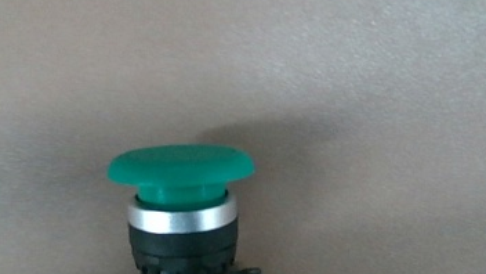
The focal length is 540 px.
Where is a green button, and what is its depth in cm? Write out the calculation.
Location: (184, 176)
Edge pixels: (117, 182), (252, 172)
Apparent size = √((252 - 117)² + (182 - 172)²) = 135 px
Actual size ≈ 3.6 cm
Depth = focal length · actual size / apparent size = 540 · 3.6 / 135 = 14.4 cm
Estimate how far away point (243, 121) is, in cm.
17.0
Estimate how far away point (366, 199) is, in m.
0.167
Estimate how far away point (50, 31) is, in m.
0.174
